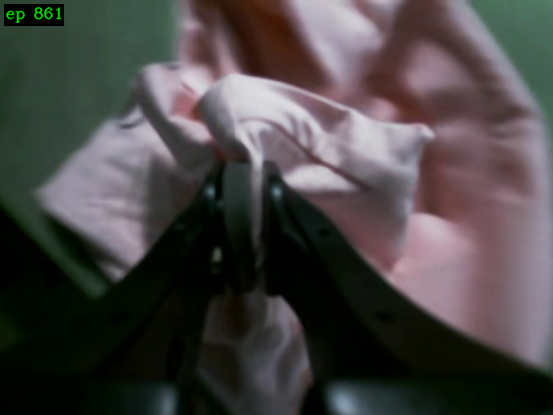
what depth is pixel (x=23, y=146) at 8.3 inches
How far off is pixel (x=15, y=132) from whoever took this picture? 8.4 inches
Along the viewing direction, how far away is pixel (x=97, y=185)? 7.0 inches
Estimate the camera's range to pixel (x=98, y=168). 7.0 inches
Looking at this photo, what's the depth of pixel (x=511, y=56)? 9.6 inches
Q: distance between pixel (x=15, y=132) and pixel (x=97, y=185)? 3.9 inches
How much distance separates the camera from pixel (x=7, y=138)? 8.4 inches
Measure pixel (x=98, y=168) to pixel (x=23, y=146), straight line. 3.4 inches
